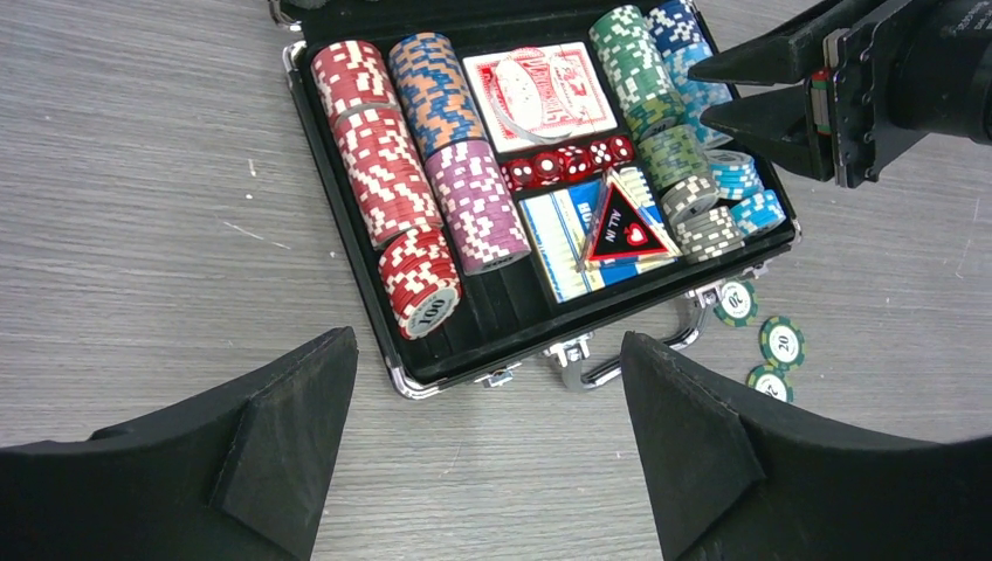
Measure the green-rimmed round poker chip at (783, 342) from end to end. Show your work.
True size ≈ 3.9 cm
Edges: (783, 317), (783, 369)
Apparent size = 369 - 317 = 52 px
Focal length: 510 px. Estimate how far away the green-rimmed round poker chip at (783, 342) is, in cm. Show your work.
Depth = focal length × true size / apparent size = 510 × 3.9 / 52 = 38.2 cm
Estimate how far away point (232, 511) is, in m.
0.080
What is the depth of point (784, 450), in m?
0.067
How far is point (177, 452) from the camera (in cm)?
6.7
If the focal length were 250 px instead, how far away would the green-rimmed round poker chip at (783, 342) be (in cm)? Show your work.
Depth = focal length × true size / apparent size = 250 × 3.9 / 52 = 18.8 cm
